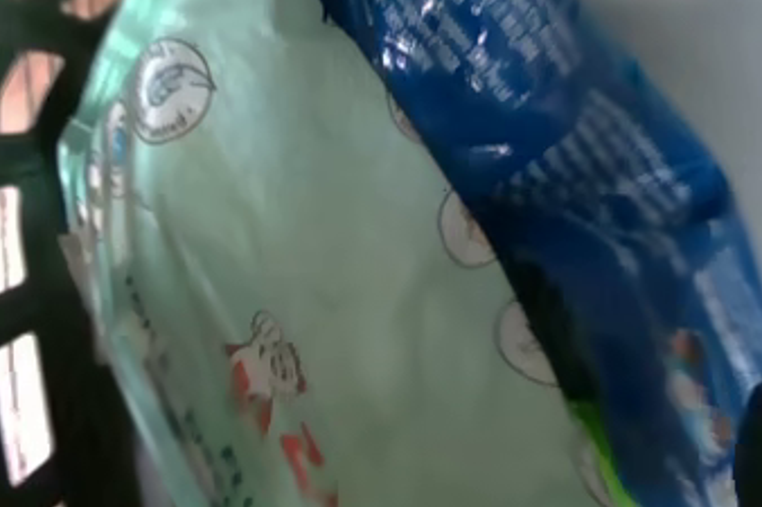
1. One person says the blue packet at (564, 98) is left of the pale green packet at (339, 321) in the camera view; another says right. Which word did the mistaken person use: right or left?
left
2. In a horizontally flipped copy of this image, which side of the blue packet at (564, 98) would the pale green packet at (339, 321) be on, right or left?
right
